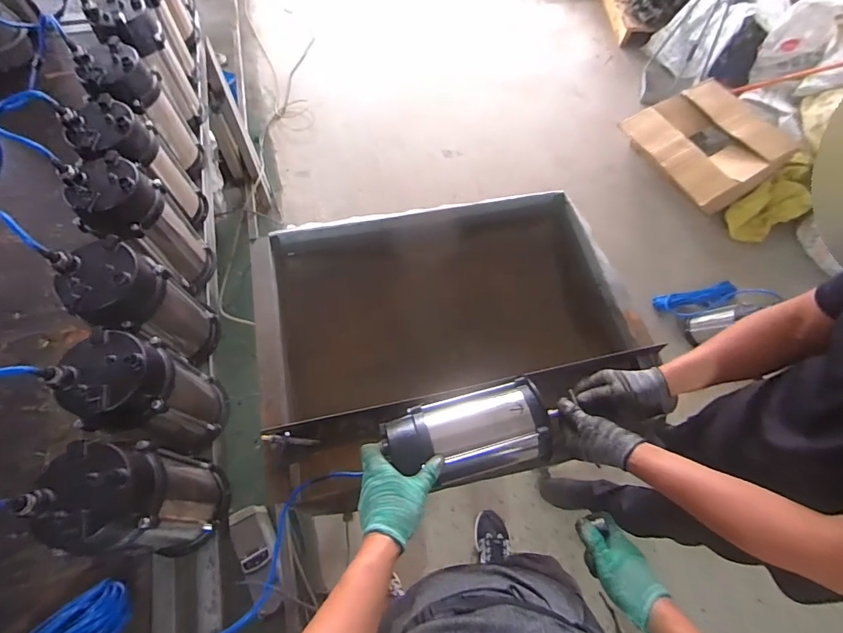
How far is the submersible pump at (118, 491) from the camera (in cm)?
57.6
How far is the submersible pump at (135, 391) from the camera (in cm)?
65.0
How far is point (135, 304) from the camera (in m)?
0.642
